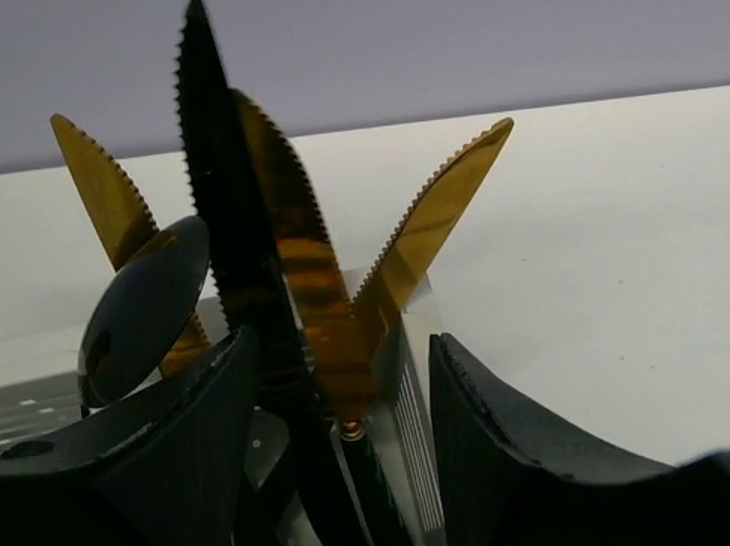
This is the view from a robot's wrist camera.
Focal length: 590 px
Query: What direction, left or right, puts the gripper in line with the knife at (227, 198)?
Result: Left, judging by the image.
